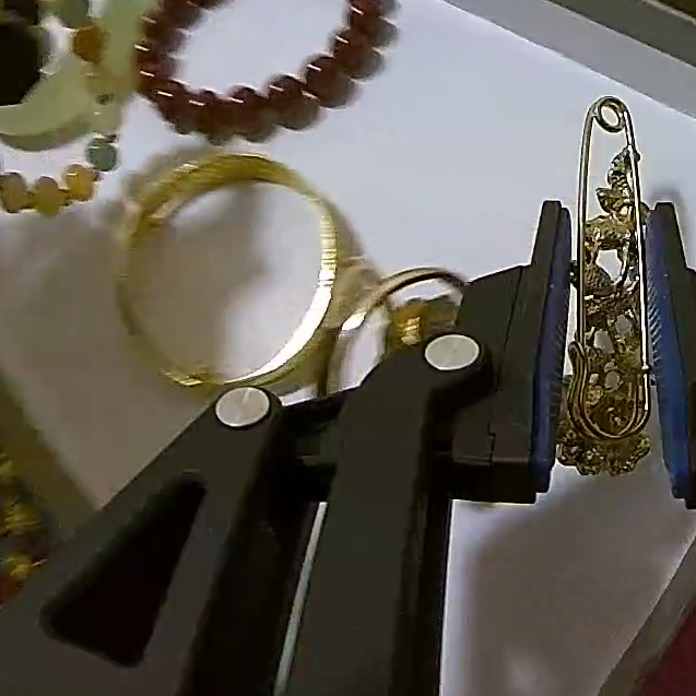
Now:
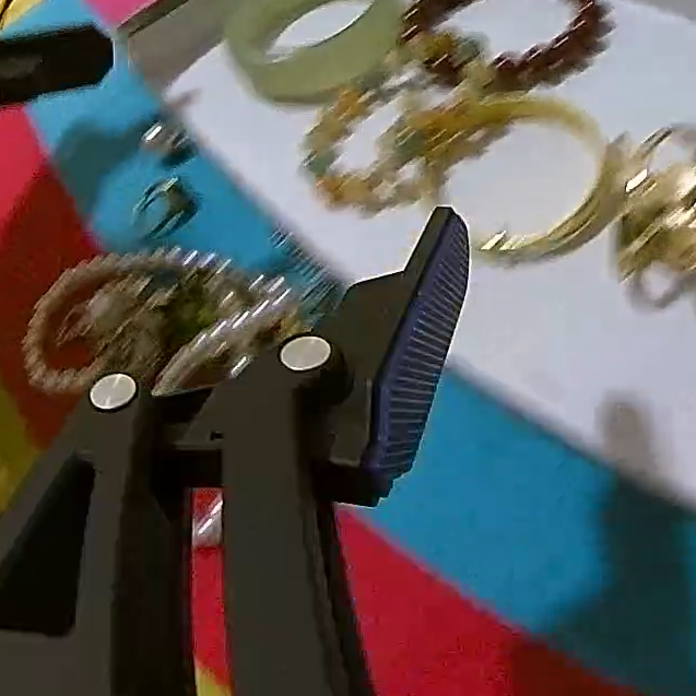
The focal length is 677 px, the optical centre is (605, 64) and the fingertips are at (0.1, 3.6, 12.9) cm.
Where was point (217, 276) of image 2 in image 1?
out of view
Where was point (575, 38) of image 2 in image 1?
[338, 58]
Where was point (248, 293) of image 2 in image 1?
out of view
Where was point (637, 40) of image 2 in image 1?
[425, 58]
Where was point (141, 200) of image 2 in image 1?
out of view
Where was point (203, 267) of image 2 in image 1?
out of view
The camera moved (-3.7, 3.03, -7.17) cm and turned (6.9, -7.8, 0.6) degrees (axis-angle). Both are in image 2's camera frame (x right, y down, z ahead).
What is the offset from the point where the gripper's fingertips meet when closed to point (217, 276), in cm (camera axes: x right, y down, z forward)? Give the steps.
In image 1: out of view, so can't triangulate
Depth ≈ 16.7 cm
Right of the camera ≈ -11.3 cm
Down from the camera ≈ 6.2 cm
From the fingertips = (right, down, depth) - fingertips = (-11.3, 6.2, 16.7) - (0.1, 3.6, 12.9) = (-11.4, 2.6, 3.8) cm
Between the fingers? no
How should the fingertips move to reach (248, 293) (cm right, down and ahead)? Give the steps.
In image 1: out of view, so can't triangulate
Depth ≈ 16.8 cm
Right of the camera ≈ -10.3 cm
Down from the camera ≈ 6.6 cm
From the fingertips = (right, down, depth) - fingertips = (-10.3, 6.6, 16.8) - (0.1, 3.6, 12.9) = (-10.4, 3.0, 3.9) cm
Between the fingers? no
